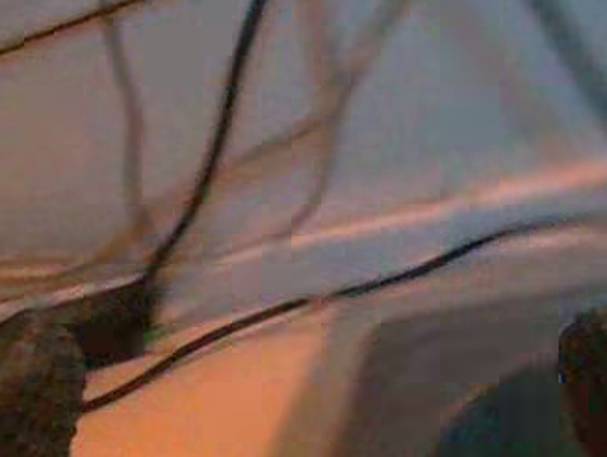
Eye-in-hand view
> depth of the spot at column 153, row 138
[A] 44.3 cm [B] 22.7 cm [C] 86.3 cm
A
> Is it the case that the spot at column 193, row 433 is closer to the camera than the spot at column 186, row 45?
[A] Yes [B] No
A
> What depth does the camera see the spot at column 388, row 25 at?
[A] 39.2 cm [B] 63.6 cm
A
> Quick one: depth of the spot at column 333, row 101?
[A] 179.2 cm [B] 41.7 cm [C] 86.4 cm [D] 20.1 cm
B
> Looking at this photo, what's the depth of the spot at column 522, row 212?
[A] 21.1 cm [B] 42.4 cm
B
> From the camera, how far is the spot at column 227, row 285?
[A] 47.5 cm [B] 16.8 cm [C] 28.3 cm [D] 79.9 cm
A
> Measure the straight-line distance from the spot at column 227, row 285 to the spot at column 522, row 212.
[A] 113.2 cm [B] 61.6 cm [C] 18.2 cm [D] 33.5 cm
C
> Quick check: how far is the spot at column 186, row 45 from the spot at column 333, row 101?
[A] 0.8 cm [B] 8.6 cm [C] 3.9 cm [D] 1.8 cm
B
